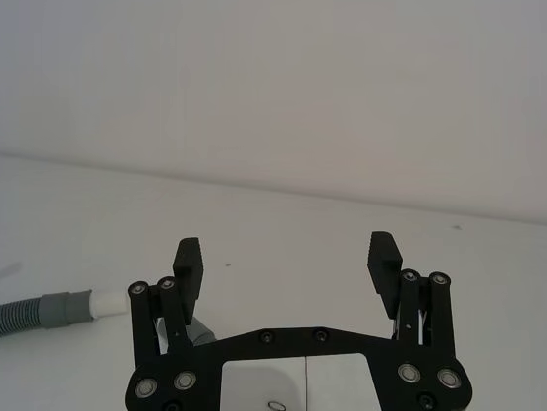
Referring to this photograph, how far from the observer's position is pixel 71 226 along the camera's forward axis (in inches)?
17.41

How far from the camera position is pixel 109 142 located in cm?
54.2

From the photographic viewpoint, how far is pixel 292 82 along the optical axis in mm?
439

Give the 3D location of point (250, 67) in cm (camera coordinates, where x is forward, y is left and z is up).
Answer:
(44.0, 2.6, 15.7)

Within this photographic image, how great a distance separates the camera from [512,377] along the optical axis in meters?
0.312

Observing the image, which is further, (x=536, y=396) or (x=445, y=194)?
(x=445, y=194)

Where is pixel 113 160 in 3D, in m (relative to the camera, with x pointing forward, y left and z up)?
(0.552, 0.230, 0.064)

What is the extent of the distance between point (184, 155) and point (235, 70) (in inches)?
5.71

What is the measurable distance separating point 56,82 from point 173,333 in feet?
1.575

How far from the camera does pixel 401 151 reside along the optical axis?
46.7cm

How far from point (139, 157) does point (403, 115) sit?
35.5cm

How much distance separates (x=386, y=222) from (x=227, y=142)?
8.95 inches

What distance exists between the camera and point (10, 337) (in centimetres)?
32.0

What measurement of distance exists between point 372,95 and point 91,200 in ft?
1.186

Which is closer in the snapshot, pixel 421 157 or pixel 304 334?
pixel 304 334

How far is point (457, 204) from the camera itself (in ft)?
1.613

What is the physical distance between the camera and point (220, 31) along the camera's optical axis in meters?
0.423

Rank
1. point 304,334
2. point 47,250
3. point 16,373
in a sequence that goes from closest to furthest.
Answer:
point 304,334 → point 16,373 → point 47,250

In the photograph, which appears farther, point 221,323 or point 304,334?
point 221,323

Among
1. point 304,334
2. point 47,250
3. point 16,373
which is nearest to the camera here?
point 304,334

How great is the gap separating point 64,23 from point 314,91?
0.303 m

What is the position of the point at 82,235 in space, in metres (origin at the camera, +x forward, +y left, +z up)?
(0.430, 0.216, -0.034)

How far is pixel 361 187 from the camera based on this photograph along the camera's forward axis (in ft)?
1.666
